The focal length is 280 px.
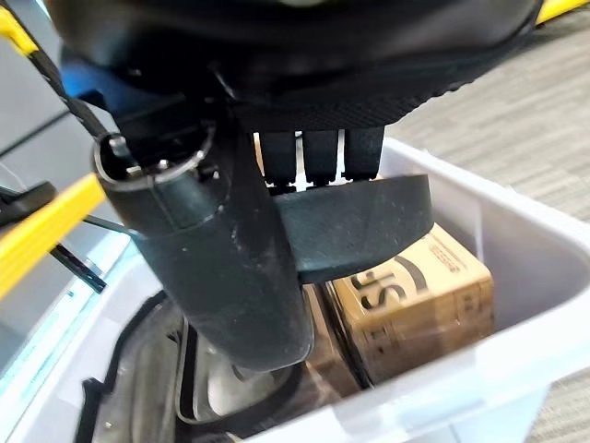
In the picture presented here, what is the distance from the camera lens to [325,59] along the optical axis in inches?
1.92

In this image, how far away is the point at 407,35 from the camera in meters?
0.047

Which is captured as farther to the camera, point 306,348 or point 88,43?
point 306,348

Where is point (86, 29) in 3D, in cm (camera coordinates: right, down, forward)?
(-3.1, -3.0, 4.1)

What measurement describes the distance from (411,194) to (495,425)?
22.4cm

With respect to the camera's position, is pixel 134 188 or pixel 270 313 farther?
pixel 270 313

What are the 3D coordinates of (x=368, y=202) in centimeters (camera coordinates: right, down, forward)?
(2.2, -0.8, 8.2)

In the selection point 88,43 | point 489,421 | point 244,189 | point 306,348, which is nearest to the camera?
point 88,43

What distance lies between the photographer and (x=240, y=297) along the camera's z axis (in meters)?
0.073

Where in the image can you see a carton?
[415,294]

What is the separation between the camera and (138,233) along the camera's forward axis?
6.2 cm

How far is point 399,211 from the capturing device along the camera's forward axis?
8.6cm

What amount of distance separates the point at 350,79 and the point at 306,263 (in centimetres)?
4.7

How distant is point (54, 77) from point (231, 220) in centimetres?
94.8

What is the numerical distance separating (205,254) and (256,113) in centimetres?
3.4

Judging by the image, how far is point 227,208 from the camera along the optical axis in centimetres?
6.2

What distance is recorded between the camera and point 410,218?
0.088m

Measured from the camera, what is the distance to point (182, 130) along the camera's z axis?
0.192ft
